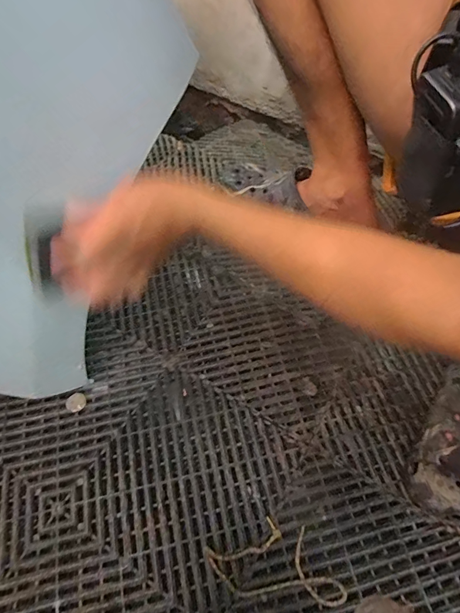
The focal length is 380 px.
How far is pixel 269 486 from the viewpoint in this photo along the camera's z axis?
1.429ft

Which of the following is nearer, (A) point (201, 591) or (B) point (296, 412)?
(A) point (201, 591)

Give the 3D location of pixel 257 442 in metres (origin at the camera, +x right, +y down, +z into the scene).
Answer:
(0.033, 0.164, 0.462)

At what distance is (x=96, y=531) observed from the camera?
1.327ft

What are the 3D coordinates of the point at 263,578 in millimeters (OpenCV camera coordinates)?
(33, 274, 389)

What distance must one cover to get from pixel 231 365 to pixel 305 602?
0.850 ft

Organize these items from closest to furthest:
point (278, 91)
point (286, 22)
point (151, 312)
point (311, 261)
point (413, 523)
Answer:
1. point (311, 261)
2. point (286, 22)
3. point (413, 523)
4. point (151, 312)
5. point (278, 91)

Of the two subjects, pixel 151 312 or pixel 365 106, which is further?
pixel 151 312

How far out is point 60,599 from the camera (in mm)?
373

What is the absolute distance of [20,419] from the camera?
467 mm

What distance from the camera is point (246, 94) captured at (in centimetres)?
79.7

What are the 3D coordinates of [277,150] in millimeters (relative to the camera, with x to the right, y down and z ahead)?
(95, -311, 760)

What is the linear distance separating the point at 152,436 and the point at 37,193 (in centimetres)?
45.0

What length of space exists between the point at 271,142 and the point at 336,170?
32.7 centimetres

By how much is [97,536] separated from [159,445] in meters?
0.11

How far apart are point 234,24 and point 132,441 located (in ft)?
2.47

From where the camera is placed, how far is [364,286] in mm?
262

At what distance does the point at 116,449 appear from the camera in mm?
454

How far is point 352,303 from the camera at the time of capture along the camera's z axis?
0.887 feet

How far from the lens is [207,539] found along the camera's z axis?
1.320ft

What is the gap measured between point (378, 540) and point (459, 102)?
0.42 m

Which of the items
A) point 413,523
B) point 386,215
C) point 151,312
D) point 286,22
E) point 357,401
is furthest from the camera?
point 386,215

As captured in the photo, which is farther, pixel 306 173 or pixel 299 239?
pixel 306 173
